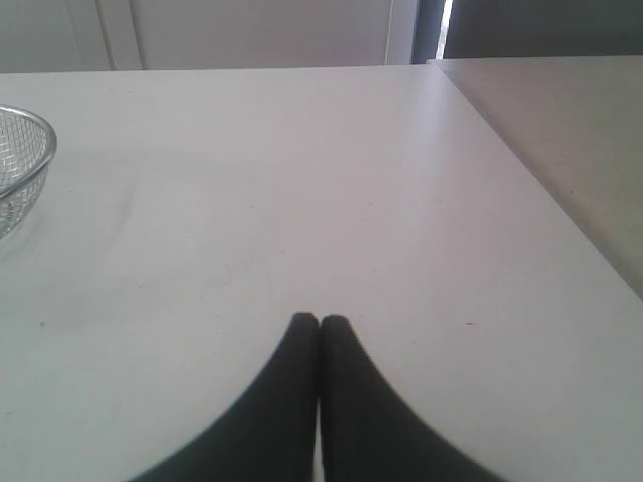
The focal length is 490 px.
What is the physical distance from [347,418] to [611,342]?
0.30 m

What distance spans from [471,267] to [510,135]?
25.8 centimetres

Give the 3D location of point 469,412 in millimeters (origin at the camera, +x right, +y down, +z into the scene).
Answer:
(83, 107, 277)

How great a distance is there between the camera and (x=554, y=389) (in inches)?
11.37

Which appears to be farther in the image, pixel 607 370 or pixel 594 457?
pixel 607 370

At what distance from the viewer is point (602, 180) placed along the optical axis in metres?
0.49

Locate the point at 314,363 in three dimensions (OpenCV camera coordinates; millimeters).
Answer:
(-1, 25, 87)

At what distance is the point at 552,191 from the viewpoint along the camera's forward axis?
47.4 centimetres

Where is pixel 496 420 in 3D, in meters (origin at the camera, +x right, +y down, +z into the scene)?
(0.097, 0.110, 0.273)

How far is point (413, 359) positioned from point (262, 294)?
0.369 feet

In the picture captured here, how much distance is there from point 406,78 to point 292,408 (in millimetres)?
648

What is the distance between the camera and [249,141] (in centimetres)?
53.0

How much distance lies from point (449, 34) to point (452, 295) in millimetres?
728

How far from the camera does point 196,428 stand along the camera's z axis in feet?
0.88

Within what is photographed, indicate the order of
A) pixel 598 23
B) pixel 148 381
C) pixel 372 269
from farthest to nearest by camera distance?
pixel 598 23 > pixel 372 269 > pixel 148 381

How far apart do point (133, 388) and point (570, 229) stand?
0.35 m

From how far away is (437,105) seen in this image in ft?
1.98

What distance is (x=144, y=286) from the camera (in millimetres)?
356

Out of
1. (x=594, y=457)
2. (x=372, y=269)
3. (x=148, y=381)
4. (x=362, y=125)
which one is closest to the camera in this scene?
(x=594, y=457)

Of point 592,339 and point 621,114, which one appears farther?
point 621,114

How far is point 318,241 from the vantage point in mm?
396

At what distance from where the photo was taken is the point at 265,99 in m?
0.61

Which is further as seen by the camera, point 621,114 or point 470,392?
point 621,114
